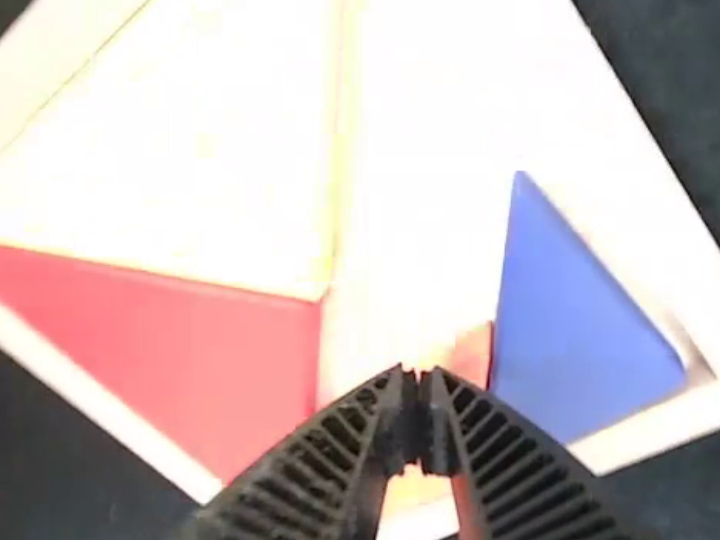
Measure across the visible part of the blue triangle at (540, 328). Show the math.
Actual size ≈ 3.1 cm
Edges: (492, 369), (608, 272)
Size in the image = √((608 − 492)² + (369 − 272)²) = 151 px
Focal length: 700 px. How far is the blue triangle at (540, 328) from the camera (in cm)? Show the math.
Distance from the camera = focal length × actual size / size in the image = 700 × 3.1 / 151 = 14.4 cm
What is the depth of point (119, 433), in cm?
15.9
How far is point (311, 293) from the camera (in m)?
0.134
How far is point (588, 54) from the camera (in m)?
0.108
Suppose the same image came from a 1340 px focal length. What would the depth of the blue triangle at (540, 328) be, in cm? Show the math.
Distance from the camera = focal length × actual size / size in the image = 1340 × 3.1 / 151 = 27.5 cm
